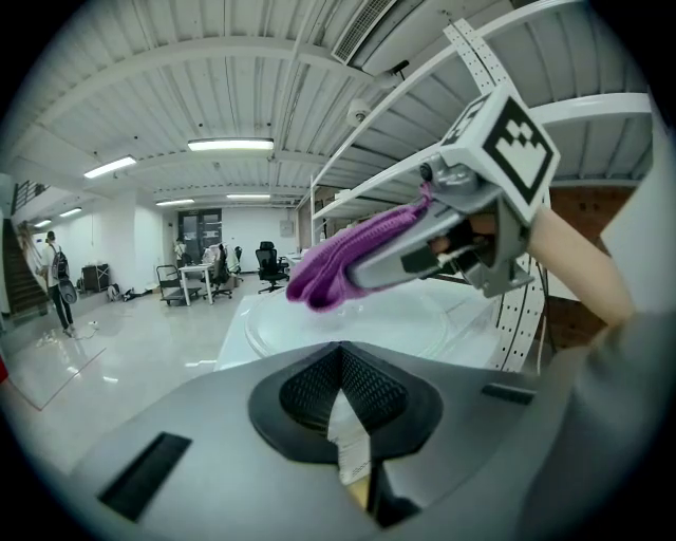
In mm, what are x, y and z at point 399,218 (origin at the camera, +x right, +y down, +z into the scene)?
(51, -40, 124)

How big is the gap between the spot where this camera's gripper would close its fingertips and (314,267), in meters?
0.069

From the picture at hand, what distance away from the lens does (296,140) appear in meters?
2.248

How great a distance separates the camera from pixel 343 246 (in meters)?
0.137

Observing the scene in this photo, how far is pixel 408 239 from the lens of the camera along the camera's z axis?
10.9 cm

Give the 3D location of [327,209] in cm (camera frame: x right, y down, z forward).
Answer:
(-10.0, -53.5, 146.3)

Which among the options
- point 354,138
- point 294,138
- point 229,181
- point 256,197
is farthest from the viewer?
point 256,197

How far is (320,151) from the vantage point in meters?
2.685

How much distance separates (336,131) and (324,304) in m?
2.920

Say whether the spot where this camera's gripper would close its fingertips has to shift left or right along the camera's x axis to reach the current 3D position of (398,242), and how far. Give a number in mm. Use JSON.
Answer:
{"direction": "right", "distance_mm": 38}

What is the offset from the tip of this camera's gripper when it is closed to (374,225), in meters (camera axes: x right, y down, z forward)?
(0.023, -0.088, 0.022)

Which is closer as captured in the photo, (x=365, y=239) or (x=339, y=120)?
(x=365, y=239)

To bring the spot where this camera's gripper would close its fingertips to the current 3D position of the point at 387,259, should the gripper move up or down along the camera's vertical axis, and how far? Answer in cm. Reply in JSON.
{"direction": "up", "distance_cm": 5.8}

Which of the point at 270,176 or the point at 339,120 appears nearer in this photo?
the point at 339,120

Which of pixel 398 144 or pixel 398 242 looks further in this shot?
pixel 398 144

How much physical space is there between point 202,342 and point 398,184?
8.434 ft

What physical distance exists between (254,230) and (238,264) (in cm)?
218.3

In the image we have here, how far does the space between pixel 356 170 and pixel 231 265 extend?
3.022 m

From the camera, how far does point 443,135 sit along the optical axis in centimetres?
80.6

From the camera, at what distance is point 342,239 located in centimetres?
13.9

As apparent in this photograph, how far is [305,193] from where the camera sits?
15.039ft

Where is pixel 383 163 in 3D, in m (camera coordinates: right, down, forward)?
(0.427, -0.966, 1.317)

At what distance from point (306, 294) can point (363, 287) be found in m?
0.053

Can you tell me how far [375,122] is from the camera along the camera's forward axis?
0.774m

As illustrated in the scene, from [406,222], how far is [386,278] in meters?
0.049

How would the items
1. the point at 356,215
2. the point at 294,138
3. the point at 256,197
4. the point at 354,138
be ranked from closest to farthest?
the point at 354,138 < the point at 356,215 < the point at 294,138 < the point at 256,197

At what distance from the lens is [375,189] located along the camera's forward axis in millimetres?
944
